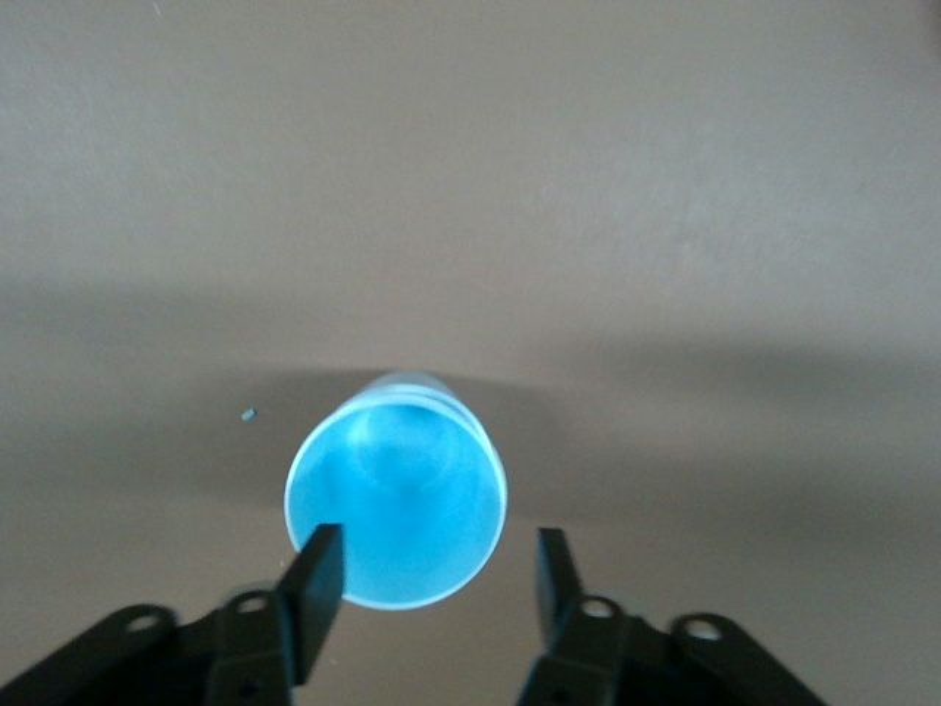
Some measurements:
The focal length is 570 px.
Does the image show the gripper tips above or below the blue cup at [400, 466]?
below
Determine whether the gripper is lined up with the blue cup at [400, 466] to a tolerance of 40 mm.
yes
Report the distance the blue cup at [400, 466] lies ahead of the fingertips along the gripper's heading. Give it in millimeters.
136 mm
